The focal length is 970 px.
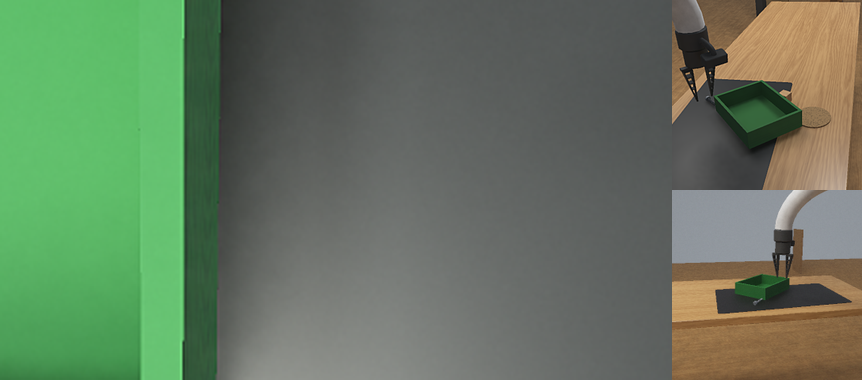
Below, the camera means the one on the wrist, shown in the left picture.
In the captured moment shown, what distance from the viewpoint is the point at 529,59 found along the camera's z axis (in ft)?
0.68

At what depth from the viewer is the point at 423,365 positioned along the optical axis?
0.23 metres

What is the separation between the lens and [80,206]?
0.699ft

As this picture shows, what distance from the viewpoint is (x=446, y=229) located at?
21.8cm
